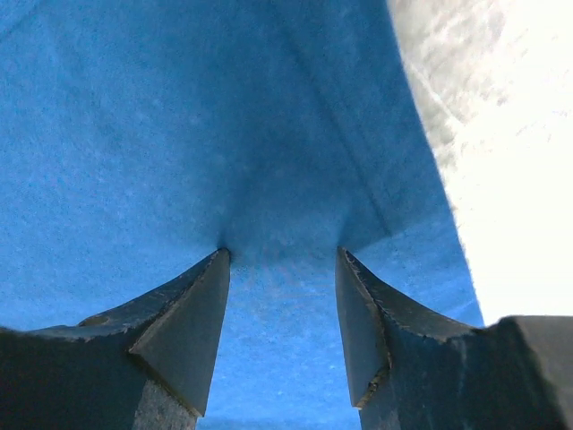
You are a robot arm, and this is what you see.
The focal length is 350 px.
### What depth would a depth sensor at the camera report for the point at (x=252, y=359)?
approximately 20.1 centimeters

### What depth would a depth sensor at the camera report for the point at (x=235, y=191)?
approximately 13.1 centimeters

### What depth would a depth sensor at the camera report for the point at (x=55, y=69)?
approximately 10.2 centimeters

